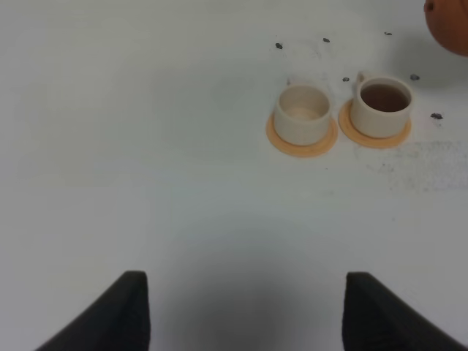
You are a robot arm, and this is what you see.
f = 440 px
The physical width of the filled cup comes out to 5.4 cm.
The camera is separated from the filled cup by 45.4 cm.
